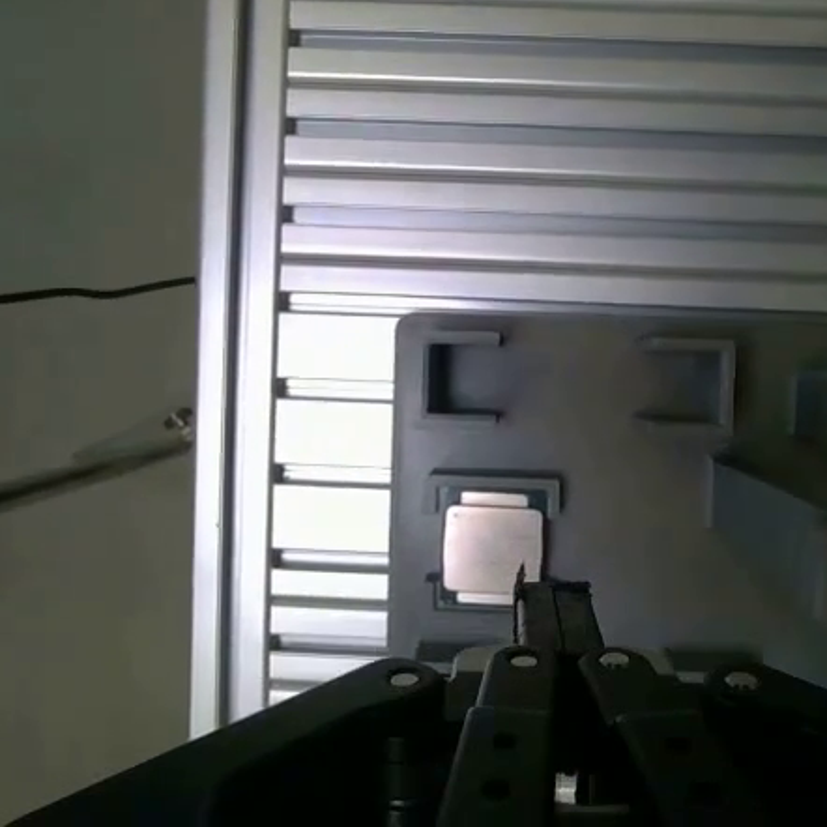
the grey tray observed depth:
329 mm
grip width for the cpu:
43 mm
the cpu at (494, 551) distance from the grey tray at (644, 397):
94 mm
